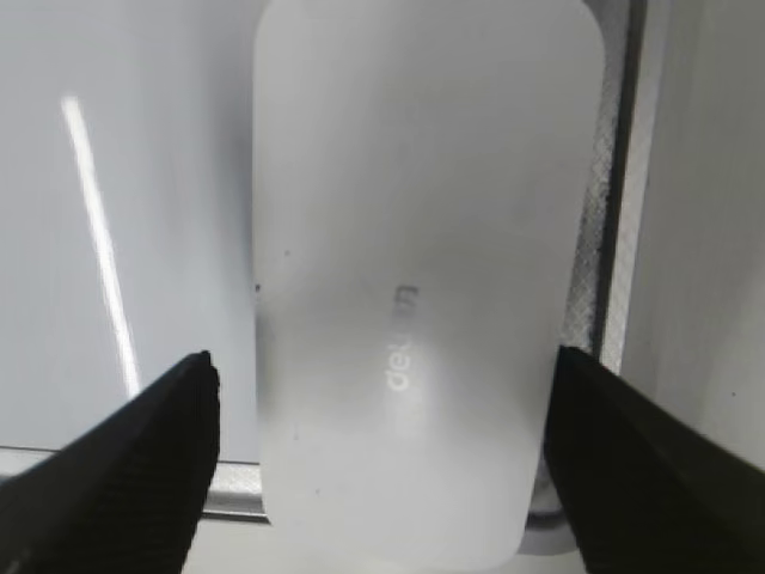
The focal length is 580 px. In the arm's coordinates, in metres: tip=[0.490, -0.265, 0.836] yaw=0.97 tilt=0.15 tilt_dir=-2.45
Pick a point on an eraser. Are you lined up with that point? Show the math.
Eraser: pixel (417, 275)
Spot straight below the gripper: (379, 388)
Gap right in the image ≈ 0.007 m
Gap up in the image ≈ 0.027 m
Image right, in the arm's axes = (cos(yaw), sin(yaw)) = (cos(0.97), sin(0.97)) = (0.565, 0.825)
Image up, in the arm's axes = (-sin(yaw), cos(yaw)) = (-0.825, 0.565)
Move = gap right × image right + gap up × image up = 0.007 × (0.565, 0.825) + 0.027 × (-0.825, 0.565) = (-0.018, 0.021) m
Goal = tip + move = (0.490, -0.265) + (-0.018, 0.021) = (0.472, -0.244) m
Distance to move = √((-0.018)² + 0.021²) = 0.028 m
Lined up (within 0.02 m)? 0.028 ≥ 0.02, so no
